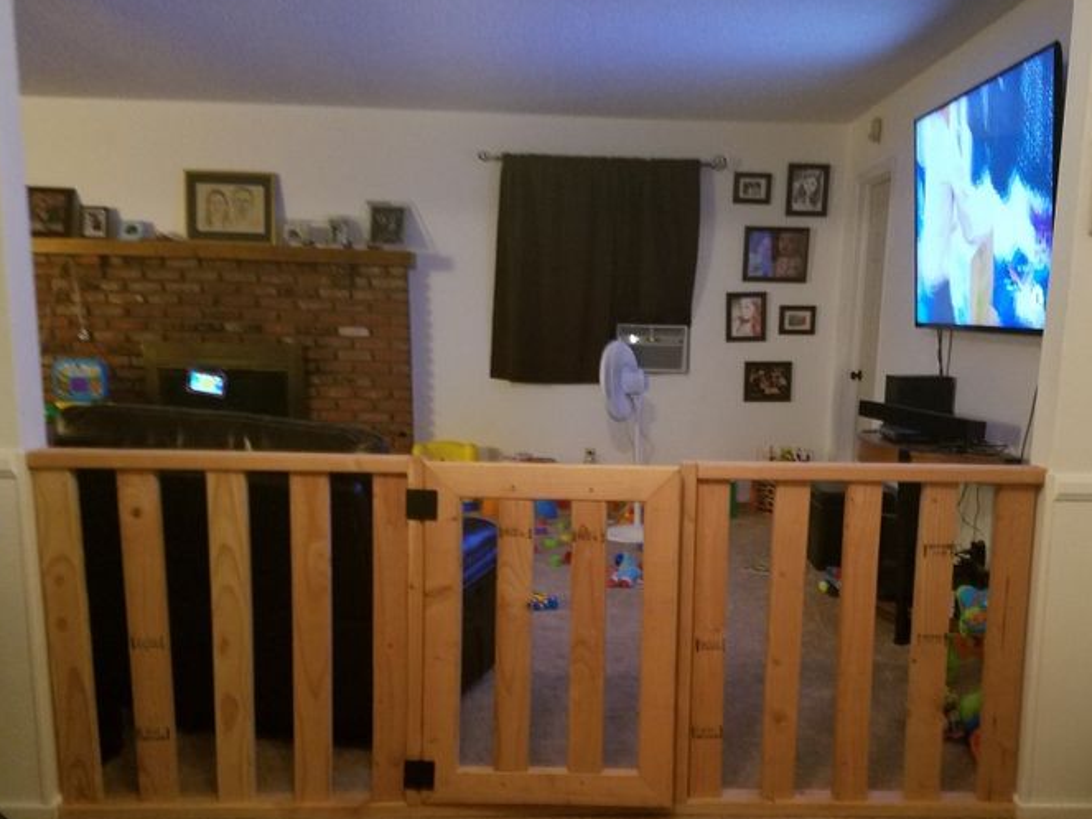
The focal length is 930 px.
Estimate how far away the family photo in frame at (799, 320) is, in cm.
584.4
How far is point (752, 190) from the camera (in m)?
5.676
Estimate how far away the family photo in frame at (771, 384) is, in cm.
589.5
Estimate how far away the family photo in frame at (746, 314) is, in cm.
582.4
